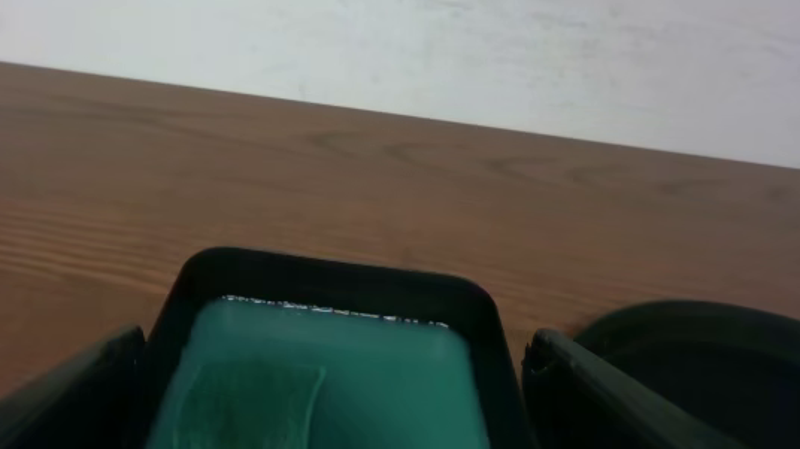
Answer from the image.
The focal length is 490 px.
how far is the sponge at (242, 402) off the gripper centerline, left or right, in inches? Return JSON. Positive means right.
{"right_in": -1.9}
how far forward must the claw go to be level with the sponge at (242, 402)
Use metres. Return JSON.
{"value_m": 0.101}
